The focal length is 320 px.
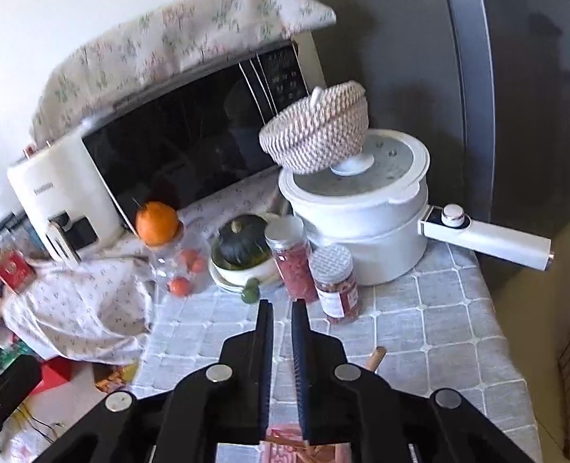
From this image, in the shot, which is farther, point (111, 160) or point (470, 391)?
point (111, 160)

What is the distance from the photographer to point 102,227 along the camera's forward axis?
26.78 inches

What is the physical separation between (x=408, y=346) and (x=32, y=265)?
908 millimetres

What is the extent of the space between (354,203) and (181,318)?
0.40m

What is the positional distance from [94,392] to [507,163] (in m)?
1.31

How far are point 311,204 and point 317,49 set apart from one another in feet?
2.19

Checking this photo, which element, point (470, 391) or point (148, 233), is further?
point (148, 233)

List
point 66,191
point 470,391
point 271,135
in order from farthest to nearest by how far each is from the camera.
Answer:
point 66,191 → point 271,135 → point 470,391

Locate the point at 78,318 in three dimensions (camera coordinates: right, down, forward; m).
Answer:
(-0.525, 0.223, 0.679)

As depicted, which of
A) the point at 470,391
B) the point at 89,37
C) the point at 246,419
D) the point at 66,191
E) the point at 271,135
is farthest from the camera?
the point at 89,37

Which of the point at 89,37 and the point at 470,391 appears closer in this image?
the point at 470,391

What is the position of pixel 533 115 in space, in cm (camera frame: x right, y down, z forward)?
(46.9, -21.7, 44.5)

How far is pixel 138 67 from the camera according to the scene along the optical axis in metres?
0.47

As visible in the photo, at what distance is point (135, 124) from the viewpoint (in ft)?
1.76

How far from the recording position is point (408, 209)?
1.392ft

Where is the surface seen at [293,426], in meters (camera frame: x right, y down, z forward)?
(0.009, 0.202, 0.291)

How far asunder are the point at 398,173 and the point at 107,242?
653 mm

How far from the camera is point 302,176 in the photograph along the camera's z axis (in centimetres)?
50.0

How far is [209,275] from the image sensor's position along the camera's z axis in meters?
0.66

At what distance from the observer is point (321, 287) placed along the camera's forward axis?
43.9cm

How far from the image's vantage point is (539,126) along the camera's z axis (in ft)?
1.54

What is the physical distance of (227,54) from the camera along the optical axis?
1.715 feet

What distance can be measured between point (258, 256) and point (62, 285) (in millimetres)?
530
